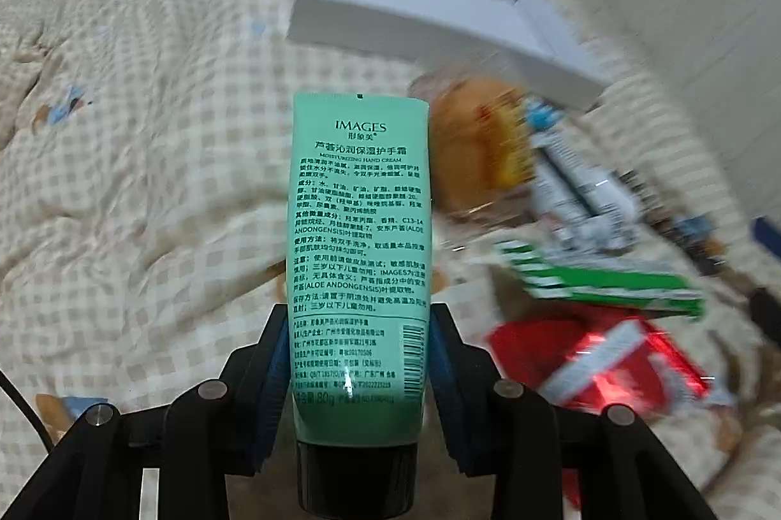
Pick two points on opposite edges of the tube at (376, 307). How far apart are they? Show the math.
Physical size ≈ 3.9 cm
Opposite edges: (288, 306), (428, 308)
Size in pixels = √((428 − 288)² + (308 − 306)²) = 140 px
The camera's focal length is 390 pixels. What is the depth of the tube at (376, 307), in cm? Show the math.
Distance from the camera = focal length × physical size / size in pixels = 390 × 3.9 / 140 = 10.9 cm
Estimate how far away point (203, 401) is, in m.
0.073
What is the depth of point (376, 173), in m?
0.114
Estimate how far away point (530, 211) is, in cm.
19.1
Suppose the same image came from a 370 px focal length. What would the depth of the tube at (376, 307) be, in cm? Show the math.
Distance from the camera = focal length × physical size / size in pixels = 370 × 3.9 / 140 = 10.3 cm
